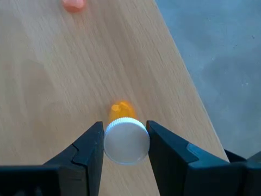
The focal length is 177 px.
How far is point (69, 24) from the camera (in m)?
0.15
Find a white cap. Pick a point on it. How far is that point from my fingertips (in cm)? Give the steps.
Where the fingertips would meet: at (127, 128), depth ~ 10.9 cm
White cap: at (127, 141), depth ~ 9.5 cm
Forward = object depth - fingertip depth = 9.5 - 10.9 = -1.4 cm
Right of the fingertips ~ -0.1 cm
Down from the fingertips ~ 0.5 cm
Distance = sqrt(forward**2 + right**2 + down**2) = sqrt((-1.4)**2 + (-0.1)**2 + 0.5**2) = 1.5 cm
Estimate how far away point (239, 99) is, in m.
1.22
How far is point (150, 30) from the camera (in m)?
0.16
